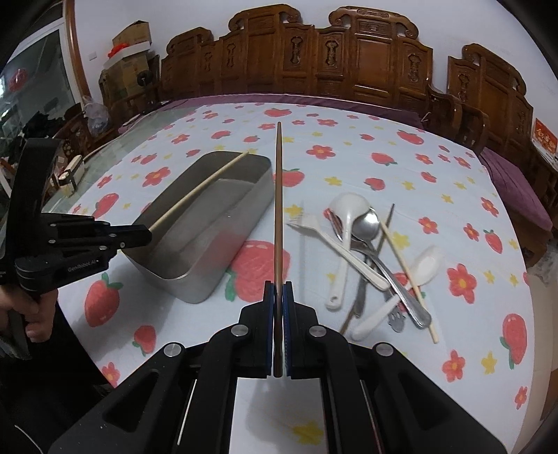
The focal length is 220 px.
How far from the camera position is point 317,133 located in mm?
446

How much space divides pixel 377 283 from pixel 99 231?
0.29 metres

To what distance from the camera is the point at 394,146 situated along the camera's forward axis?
1.334 feet

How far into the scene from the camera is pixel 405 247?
0.24 metres

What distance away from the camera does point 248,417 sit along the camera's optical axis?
5.36 inches

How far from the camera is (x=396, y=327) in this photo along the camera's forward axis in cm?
17.8

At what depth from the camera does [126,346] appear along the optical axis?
0.18 m

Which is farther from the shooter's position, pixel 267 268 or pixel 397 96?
pixel 397 96

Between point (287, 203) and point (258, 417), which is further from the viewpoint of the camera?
point (287, 203)

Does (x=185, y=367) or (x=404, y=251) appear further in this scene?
(x=404, y=251)

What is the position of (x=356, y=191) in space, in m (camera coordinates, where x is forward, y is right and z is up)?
(0.309, 0.120, 0.068)

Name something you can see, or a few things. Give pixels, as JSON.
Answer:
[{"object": "dark brown chopstick", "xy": [278, 210]}]

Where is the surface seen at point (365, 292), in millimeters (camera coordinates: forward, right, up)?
(207, 92, -59)

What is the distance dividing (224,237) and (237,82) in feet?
4.82

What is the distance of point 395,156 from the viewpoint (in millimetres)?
374

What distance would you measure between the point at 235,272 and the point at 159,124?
2.509 ft

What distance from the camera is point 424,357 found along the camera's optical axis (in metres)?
0.15

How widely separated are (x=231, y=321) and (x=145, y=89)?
2.06m
